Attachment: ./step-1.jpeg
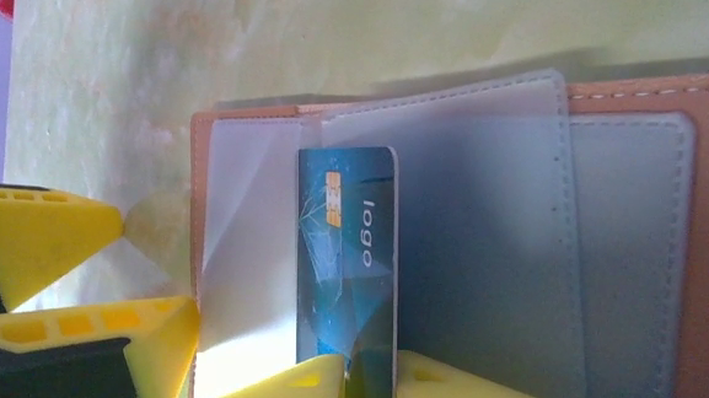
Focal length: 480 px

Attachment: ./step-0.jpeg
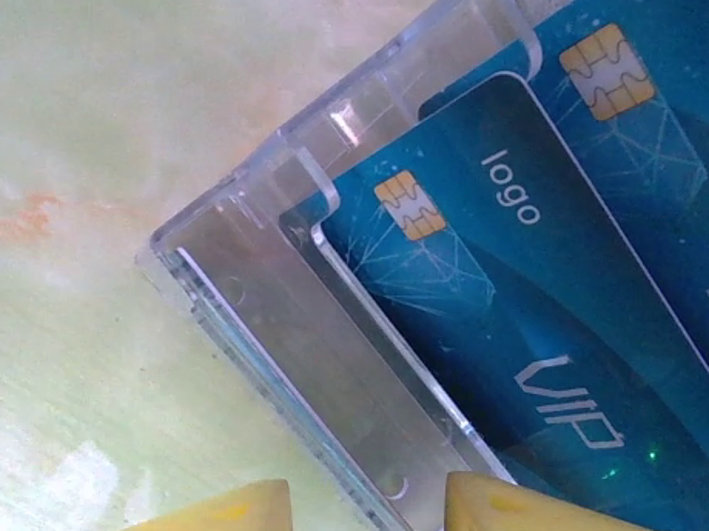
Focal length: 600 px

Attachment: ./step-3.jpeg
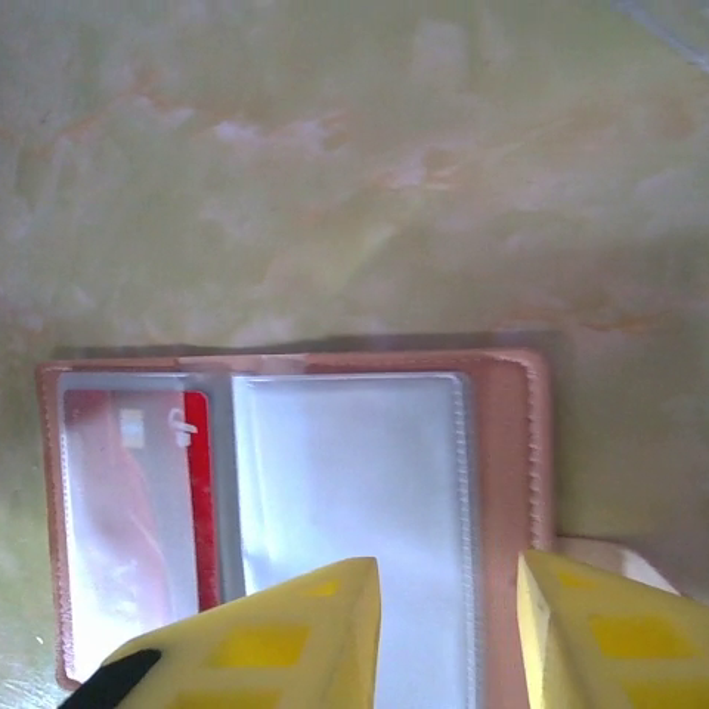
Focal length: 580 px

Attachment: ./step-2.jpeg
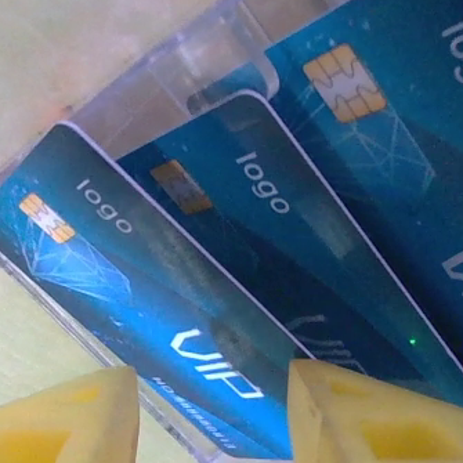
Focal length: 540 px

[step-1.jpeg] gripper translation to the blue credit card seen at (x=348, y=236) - 4 mm left, then 23 mm up, then 14 mm forward
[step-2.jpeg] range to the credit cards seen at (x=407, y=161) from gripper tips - 50 mm
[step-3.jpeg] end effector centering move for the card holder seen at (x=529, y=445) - 19 mm right, then 1 mm up
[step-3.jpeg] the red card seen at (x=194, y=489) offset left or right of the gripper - 70 mm left
